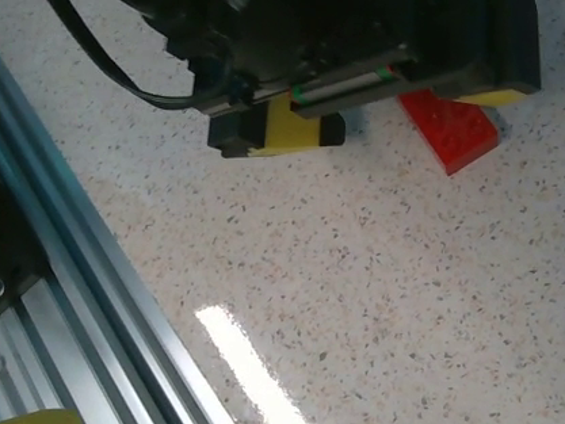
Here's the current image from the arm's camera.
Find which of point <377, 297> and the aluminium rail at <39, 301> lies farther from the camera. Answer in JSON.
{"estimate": "aluminium rail at <39, 301>"}
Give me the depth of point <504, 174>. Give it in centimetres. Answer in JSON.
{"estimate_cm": 27.3}
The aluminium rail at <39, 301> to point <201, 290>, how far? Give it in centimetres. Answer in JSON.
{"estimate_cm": 12.1}
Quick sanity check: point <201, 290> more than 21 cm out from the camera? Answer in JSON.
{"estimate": true}
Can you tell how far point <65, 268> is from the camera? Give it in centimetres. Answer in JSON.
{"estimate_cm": 36.6}
